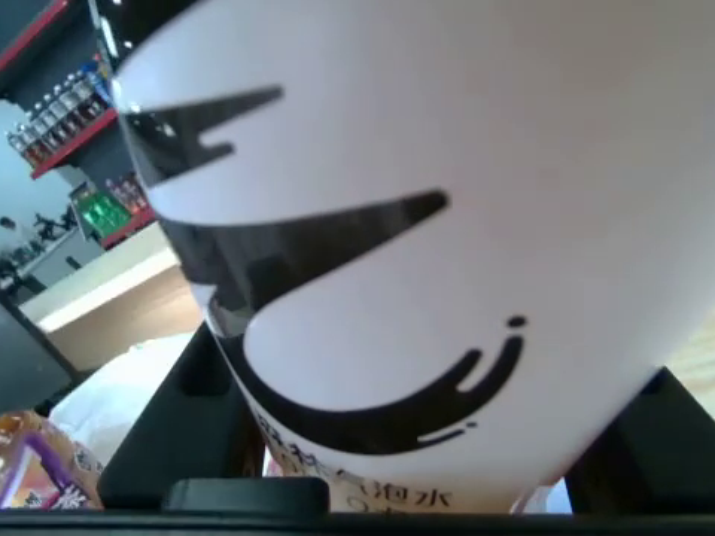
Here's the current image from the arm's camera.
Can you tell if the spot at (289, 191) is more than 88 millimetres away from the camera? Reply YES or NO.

NO.

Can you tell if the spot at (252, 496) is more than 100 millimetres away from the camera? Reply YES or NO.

NO.

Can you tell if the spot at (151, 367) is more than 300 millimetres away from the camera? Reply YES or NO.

YES.

